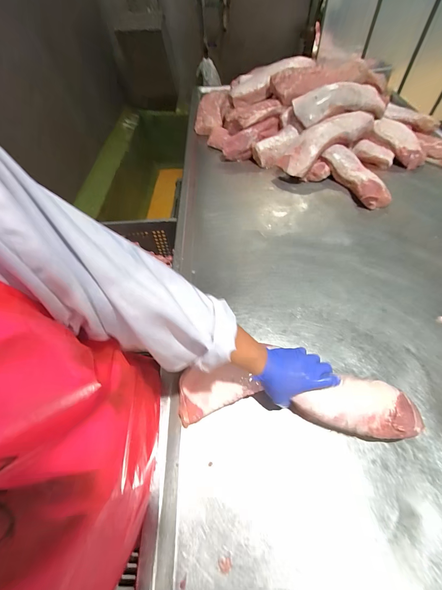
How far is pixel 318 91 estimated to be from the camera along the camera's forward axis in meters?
1.00

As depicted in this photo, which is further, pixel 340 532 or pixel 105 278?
pixel 340 532

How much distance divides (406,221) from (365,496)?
2.630 feet

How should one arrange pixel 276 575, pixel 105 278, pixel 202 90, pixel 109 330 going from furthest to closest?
pixel 202 90
pixel 276 575
pixel 109 330
pixel 105 278

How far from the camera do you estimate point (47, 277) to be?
0.657 ft

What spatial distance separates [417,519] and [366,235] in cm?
69.9

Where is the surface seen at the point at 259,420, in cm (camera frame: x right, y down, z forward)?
(7.8, 25.2, 50.7)

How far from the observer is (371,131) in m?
1.06

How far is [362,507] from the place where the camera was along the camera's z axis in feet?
1.37

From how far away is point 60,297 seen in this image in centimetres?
22.1

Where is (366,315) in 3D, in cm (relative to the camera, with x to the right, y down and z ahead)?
(36.3, 5.1, 62.9)

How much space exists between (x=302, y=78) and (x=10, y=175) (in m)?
1.24

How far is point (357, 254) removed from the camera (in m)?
0.76

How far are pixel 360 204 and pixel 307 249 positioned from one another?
1.173ft

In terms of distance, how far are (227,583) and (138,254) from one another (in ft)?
1.60

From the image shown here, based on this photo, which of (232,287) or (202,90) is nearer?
(232,287)

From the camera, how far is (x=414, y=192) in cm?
99.0

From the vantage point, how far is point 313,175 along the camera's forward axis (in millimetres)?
955

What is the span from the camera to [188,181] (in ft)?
3.33

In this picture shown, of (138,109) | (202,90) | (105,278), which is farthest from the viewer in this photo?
(138,109)

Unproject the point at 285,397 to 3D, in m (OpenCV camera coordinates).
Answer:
(0.116, 0.184, 0.453)

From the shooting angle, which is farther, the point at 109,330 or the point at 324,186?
the point at 324,186

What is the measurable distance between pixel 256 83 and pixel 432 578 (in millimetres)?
1519
